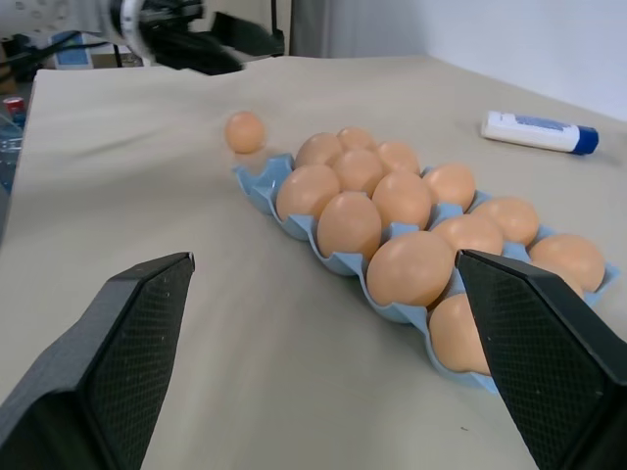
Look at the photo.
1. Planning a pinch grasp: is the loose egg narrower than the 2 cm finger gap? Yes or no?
No
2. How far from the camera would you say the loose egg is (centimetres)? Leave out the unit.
39.0
